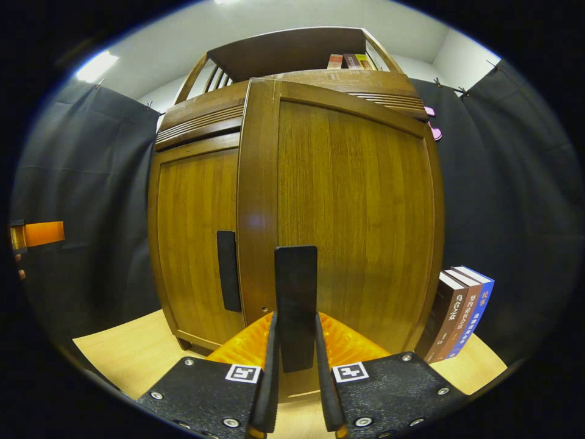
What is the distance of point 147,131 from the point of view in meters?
0.709

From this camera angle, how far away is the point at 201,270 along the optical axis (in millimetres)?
279

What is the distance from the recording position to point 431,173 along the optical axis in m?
0.195

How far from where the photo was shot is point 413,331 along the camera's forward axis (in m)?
0.202

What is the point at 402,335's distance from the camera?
0.200 metres

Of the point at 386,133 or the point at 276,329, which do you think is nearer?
the point at 276,329

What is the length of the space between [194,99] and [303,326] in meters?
0.450

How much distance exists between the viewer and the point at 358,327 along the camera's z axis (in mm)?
183

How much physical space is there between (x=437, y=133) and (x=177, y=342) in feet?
3.806

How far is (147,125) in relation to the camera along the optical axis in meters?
0.703

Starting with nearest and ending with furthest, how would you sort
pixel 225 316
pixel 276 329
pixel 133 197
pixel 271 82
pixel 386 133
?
pixel 276 329 < pixel 271 82 < pixel 386 133 < pixel 225 316 < pixel 133 197

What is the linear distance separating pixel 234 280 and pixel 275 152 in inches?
6.97

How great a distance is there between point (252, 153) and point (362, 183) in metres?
0.105

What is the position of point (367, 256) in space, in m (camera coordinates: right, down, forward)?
(0.074, 0.041, 0.180)

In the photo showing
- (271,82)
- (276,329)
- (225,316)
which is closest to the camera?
(276,329)

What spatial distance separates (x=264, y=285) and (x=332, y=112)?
19.3 cm

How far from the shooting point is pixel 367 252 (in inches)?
7.09

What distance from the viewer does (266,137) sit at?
0.481 feet

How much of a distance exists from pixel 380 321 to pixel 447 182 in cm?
64.2

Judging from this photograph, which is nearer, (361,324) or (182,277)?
(361,324)

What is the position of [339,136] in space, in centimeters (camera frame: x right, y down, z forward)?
(4.5, -9.0, 16.8)

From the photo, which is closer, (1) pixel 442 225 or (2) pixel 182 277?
(1) pixel 442 225

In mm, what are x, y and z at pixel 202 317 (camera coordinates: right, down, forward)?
(-163, 200, 284)
